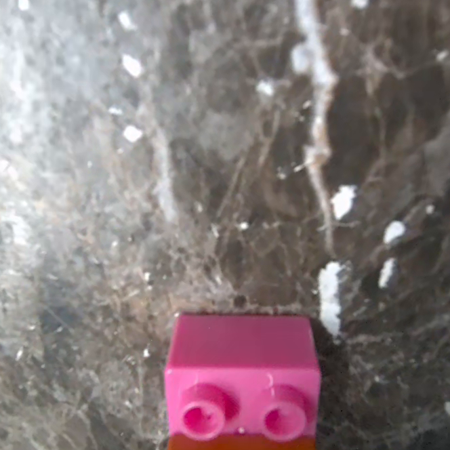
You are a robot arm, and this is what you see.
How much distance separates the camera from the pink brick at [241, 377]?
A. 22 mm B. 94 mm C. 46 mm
B

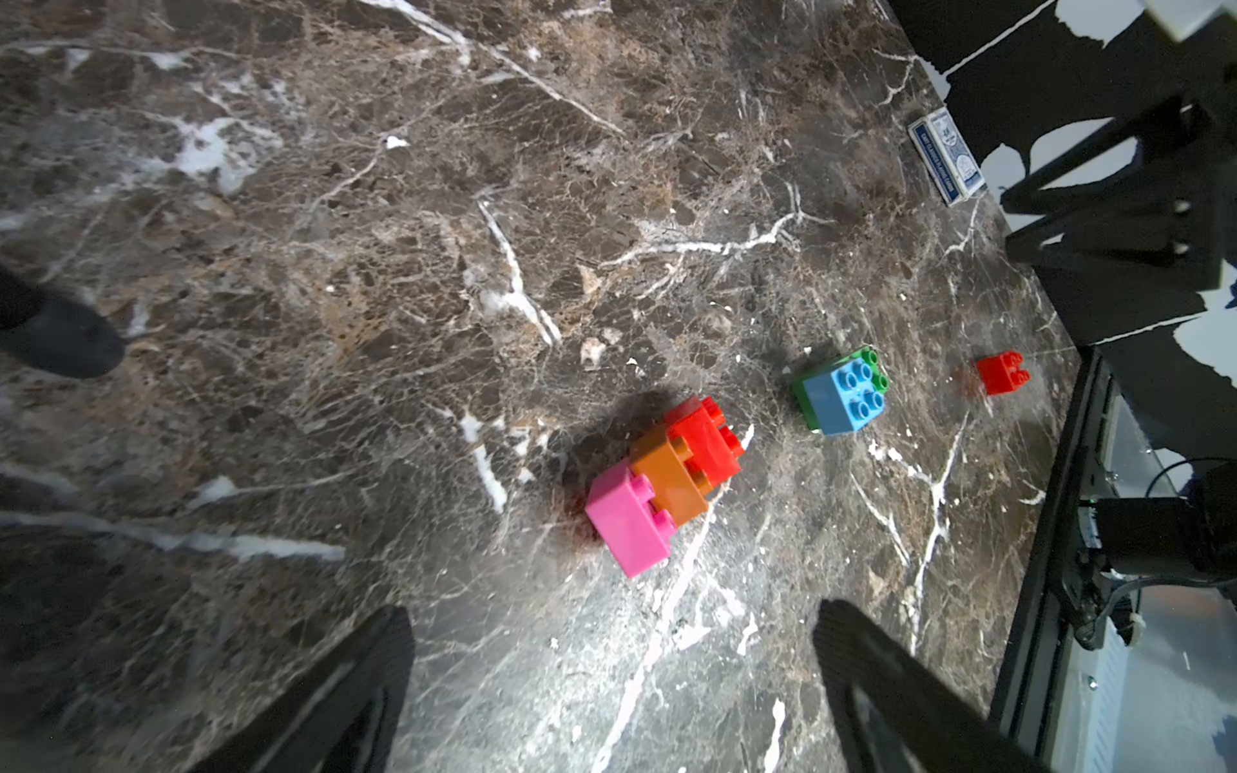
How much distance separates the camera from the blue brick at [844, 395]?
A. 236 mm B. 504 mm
A

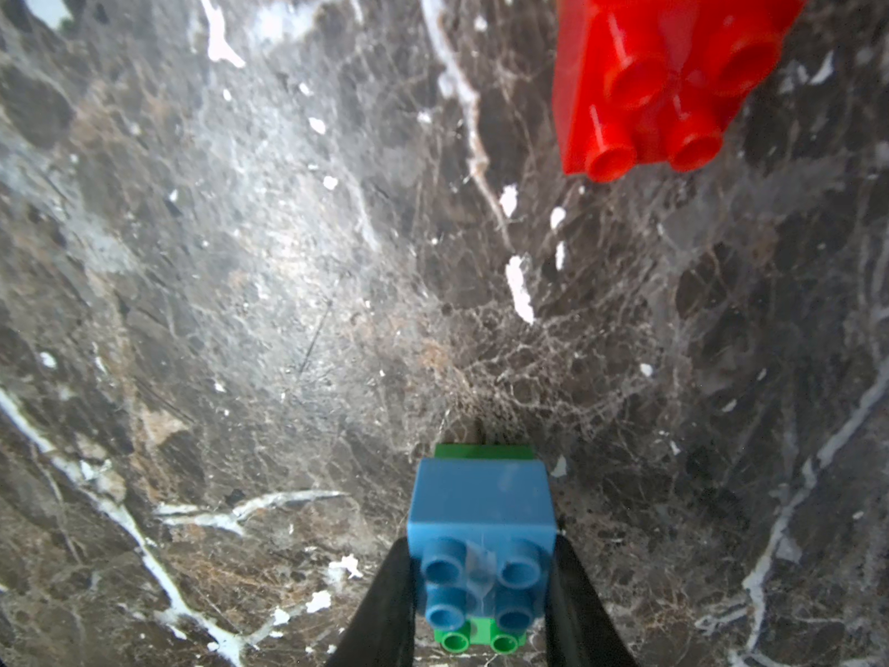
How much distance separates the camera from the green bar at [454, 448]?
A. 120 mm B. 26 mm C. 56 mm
A

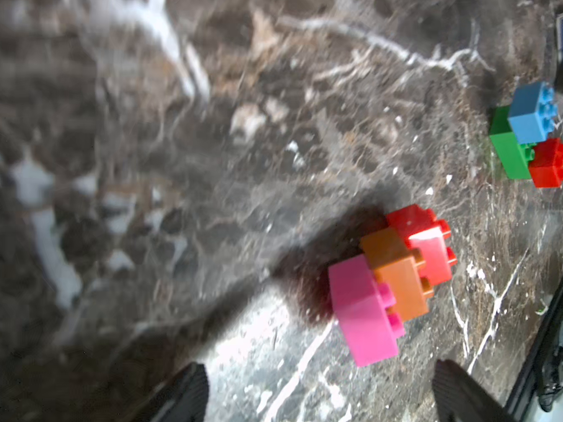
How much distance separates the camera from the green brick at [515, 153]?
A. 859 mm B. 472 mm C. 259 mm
C

